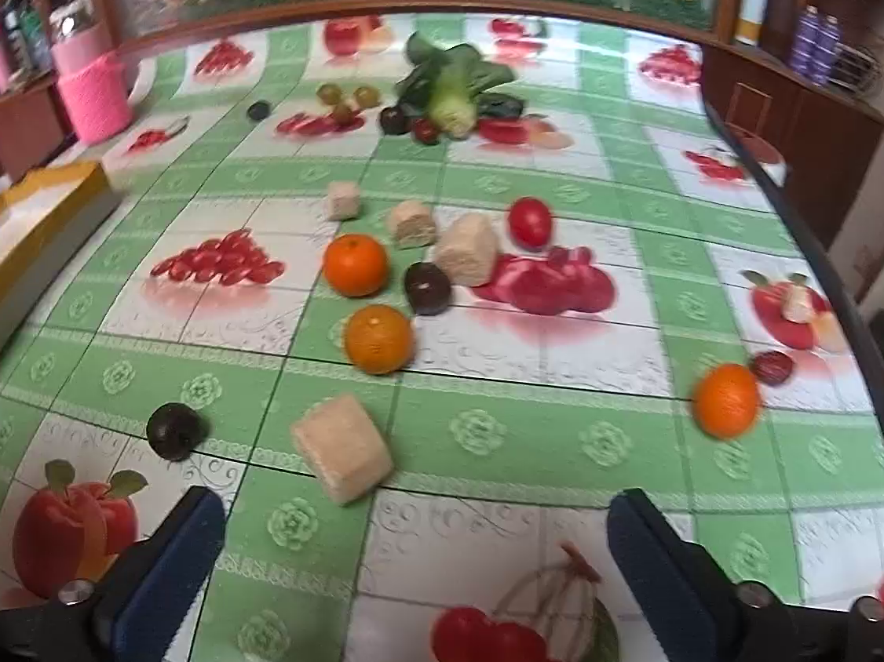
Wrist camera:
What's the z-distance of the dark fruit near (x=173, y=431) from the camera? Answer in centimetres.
18.7 cm.
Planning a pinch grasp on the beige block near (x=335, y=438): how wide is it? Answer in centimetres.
2.7 cm.
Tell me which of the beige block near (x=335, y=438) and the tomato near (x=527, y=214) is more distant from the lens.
The tomato.
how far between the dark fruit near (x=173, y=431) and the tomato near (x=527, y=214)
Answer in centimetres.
21.6 cm.
